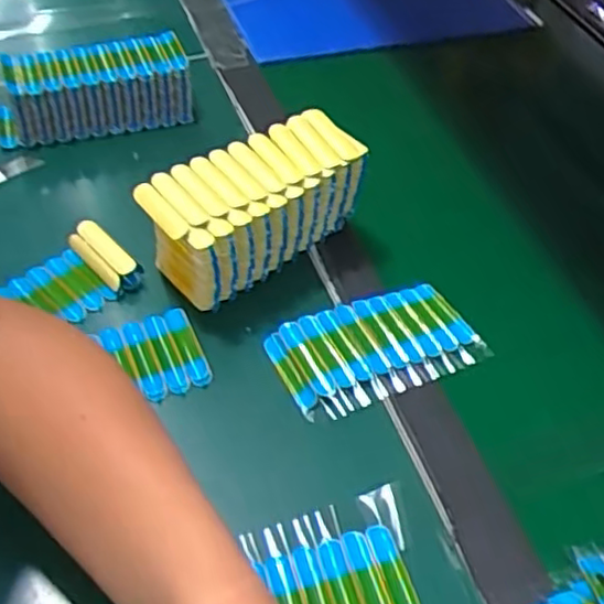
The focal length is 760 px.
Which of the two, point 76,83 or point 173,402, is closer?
point 173,402

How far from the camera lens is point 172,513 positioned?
313 mm

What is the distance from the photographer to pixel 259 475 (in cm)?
47.0

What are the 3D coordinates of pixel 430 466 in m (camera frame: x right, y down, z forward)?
(0.081, 0.104, 0.479)

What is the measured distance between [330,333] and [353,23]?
1.815 feet

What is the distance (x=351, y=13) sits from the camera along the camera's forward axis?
3.043ft

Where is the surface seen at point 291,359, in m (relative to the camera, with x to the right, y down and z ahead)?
(-0.007, 0.040, 0.520)

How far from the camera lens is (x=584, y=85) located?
1.403 meters

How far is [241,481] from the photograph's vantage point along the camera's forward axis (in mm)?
469

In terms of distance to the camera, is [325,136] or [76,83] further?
[76,83]

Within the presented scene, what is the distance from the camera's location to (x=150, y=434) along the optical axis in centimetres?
34.1

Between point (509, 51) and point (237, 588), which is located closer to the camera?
point (237, 588)

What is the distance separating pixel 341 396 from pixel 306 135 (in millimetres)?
194

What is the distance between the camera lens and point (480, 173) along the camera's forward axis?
96.3 cm

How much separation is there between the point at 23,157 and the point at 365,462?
0.396 m

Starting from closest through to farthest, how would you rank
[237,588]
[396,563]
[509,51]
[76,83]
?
[237,588] → [396,563] → [76,83] → [509,51]

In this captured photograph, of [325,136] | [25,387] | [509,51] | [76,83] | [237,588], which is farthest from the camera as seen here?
[509,51]

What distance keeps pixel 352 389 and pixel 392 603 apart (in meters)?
0.138

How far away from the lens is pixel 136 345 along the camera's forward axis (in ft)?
1.720

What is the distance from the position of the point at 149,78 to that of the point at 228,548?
1.516 ft

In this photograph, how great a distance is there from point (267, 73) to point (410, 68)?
168mm

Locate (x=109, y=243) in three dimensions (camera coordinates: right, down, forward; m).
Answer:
(-0.144, -0.044, 0.563)

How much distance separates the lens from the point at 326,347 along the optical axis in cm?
52.1
